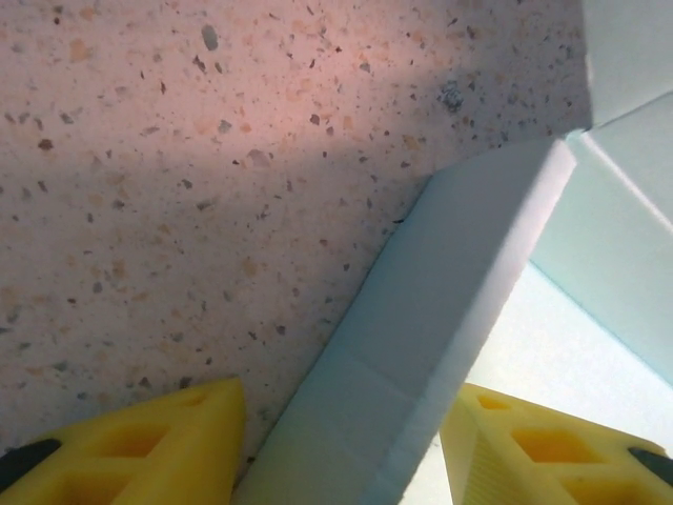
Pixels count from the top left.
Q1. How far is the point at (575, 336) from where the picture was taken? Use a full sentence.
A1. Relative to the camera, the point at (575, 336) sits at a depth of 125 millimetres.

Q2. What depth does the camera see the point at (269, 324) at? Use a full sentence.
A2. The distance between the lens and the point at (269, 324) is 97 millimetres.

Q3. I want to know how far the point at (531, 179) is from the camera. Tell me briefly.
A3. The depth of the point at (531, 179) is 72 millimetres.

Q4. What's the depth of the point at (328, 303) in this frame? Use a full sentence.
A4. Along the camera's viewing axis, the point at (328, 303) is 102 millimetres out.

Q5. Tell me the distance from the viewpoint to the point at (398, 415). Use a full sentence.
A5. The image puts the point at (398, 415) at a depth of 66 millimetres.

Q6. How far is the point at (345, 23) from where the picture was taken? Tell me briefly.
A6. The depth of the point at (345, 23) is 102 millimetres.

